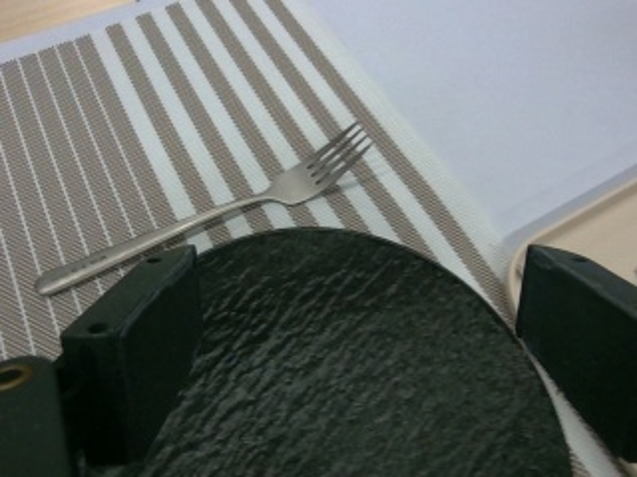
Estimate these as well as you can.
| distance from camera to the surface at <166, 386> | 3.2 in |
| the plate at <343, 358> camera range | 7.8 in |
| line length the plate at <343, 358> to the surface at <506, 444> | 3.0 in |
| greater camera distance (the surface at <54, 124>, the surface at <114, 444>) | the surface at <54, 124> |
| the surface at <287, 88> depth | 11.3 in |
| the surface at <40, 74> depth from viewpoint | 11.5 in |
| depth at the surface at <317, 444> | 7.3 in |
